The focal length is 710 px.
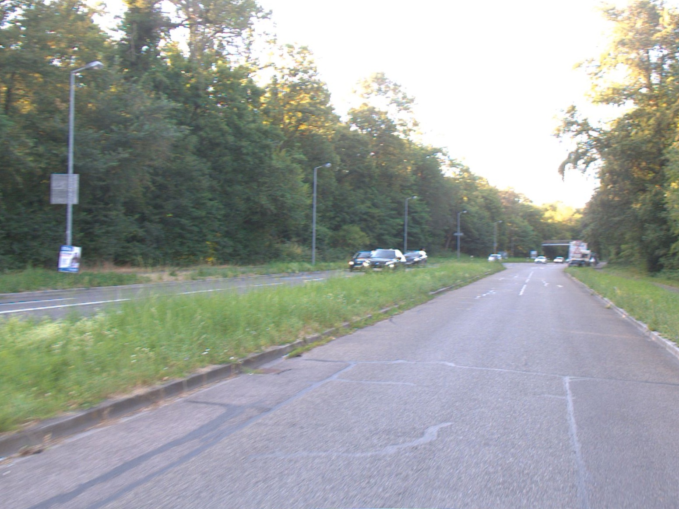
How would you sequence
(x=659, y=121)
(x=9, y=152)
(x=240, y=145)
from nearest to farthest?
(x=9, y=152) < (x=240, y=145) < (x=659, y=121)

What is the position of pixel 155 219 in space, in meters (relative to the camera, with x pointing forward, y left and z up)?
(37.99, 9.82, 1.77)

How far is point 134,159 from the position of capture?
104 feet

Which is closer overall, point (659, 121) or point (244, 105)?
point (244, 105)

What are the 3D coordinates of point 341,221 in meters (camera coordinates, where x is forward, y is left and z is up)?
(75.27, -0.19, 3.36)

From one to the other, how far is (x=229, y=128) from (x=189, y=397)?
40.2 meters

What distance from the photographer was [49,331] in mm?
8017

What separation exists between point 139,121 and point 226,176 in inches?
615

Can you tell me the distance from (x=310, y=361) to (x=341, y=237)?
65.1 meters

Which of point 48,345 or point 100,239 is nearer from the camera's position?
point 48,345

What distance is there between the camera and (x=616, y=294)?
21987 mm

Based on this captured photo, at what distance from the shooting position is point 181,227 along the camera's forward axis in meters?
40.4

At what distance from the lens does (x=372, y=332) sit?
13.8 metres

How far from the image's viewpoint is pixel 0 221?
89.2 feet

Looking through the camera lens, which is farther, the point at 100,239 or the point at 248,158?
the point at 248,158

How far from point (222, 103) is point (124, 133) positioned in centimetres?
1801

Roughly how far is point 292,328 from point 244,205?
35363 millimetres

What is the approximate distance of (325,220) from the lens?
242 feet

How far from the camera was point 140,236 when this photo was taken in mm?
36886

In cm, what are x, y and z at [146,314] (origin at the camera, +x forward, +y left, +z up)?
(942, 255, -76)

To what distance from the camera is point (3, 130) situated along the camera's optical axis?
23.8 m

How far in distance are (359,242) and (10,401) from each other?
7054 cm

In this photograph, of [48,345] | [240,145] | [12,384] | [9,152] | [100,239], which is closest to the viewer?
[12,384]
